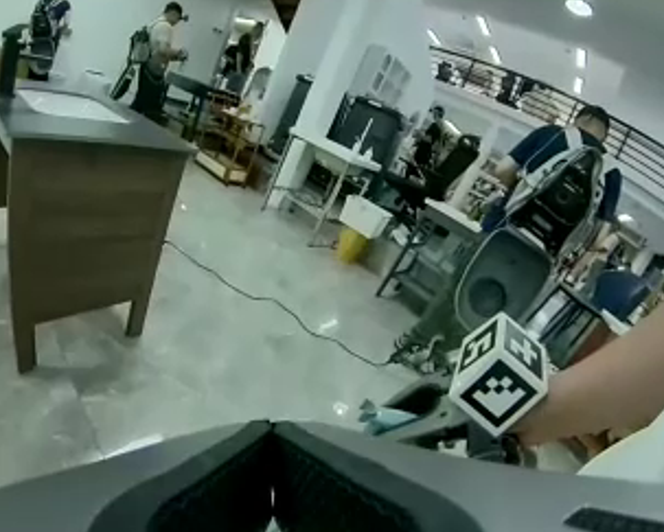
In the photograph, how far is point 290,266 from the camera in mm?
2304

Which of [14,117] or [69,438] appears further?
[69,438]

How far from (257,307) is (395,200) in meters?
1.920

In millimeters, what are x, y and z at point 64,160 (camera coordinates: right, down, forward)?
(-568, -235, 554)

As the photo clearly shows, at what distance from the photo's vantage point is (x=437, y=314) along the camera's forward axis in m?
1.997

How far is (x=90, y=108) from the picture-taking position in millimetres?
841

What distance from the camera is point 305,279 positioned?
7.324ft

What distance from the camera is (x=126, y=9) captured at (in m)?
3.178

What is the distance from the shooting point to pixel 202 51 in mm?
4375

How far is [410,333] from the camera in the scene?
2085 millimetres

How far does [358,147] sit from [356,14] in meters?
1.238

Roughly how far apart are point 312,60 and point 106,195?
3289 mm

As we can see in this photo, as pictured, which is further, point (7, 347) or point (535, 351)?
point (7, 347)

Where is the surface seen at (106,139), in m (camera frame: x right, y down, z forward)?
(-0.509, -0.300, 0.622)

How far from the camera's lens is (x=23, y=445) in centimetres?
56.4

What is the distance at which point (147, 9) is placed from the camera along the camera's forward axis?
339.9 cm

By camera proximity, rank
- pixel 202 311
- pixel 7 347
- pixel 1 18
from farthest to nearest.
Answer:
pixel 1 18, pixel 202 311, pixel 7 347

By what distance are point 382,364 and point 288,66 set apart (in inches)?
123.61

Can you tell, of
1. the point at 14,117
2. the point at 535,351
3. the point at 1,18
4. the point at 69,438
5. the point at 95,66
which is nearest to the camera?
the point at 535,351

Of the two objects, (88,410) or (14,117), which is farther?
(88,410)

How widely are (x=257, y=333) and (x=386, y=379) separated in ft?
2.339

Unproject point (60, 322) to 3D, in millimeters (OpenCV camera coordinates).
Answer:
(-972, 214, 942)

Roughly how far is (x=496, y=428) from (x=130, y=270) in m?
1.005
